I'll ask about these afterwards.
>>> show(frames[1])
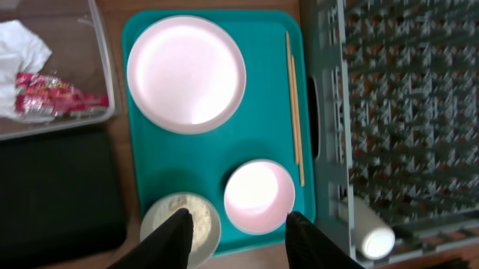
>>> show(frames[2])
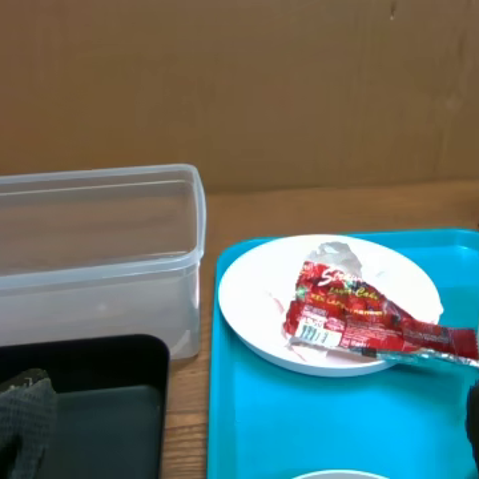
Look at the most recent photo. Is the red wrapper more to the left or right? right
